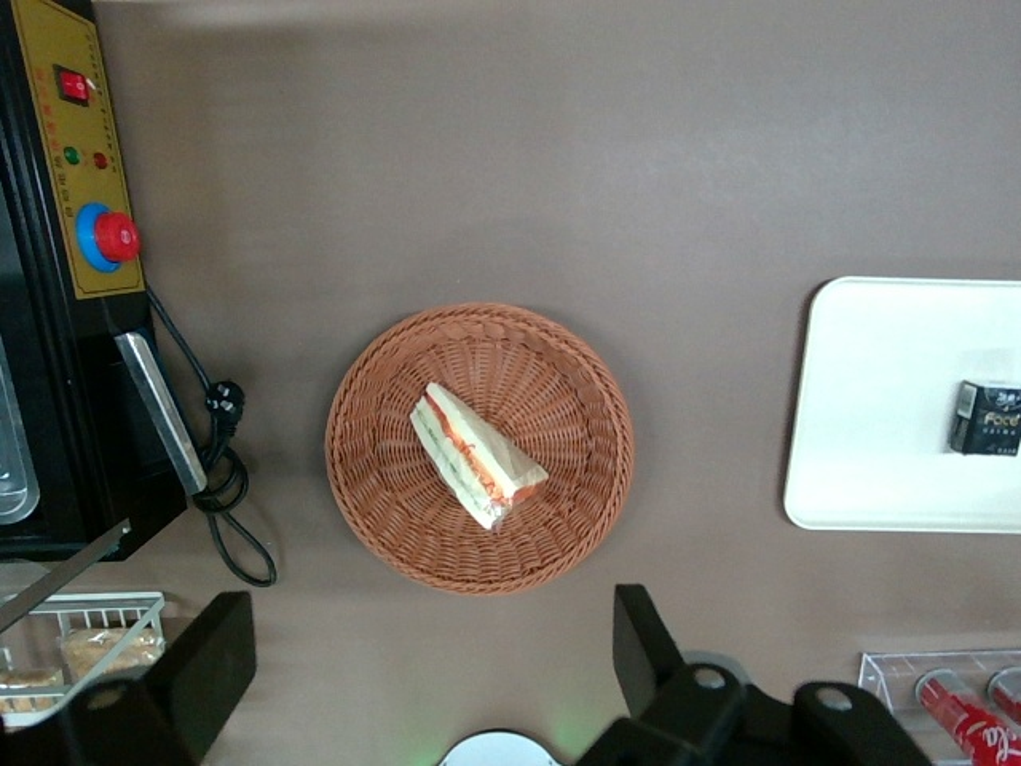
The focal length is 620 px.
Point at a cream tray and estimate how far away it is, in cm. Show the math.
Location: (878, 415)
Endpoints: (901, 530), (906, 279)
Span in the image = √((906 - 901)² + (530 - 279)²) = 251 px
Actual span ≈ 26.7 cm
Distance = focal length · actual span / span in the image = 620 · 26.7 / 251 = 66.0 cm
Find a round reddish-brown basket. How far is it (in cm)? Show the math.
Location: (383, 479)
Endpoints: (326, 449), (632, 449)
Span in the image = 632 - 326 = 306 px
Actual span ≈ 29.0 cm
Distance = focal length · actual span / span in the image = 620 · 29.0 / 306 = 58.8 cm
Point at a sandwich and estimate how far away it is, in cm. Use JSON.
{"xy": [476, 455], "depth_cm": 54.2}
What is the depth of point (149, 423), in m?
0.588
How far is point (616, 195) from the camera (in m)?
0.583
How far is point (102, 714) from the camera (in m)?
0.096
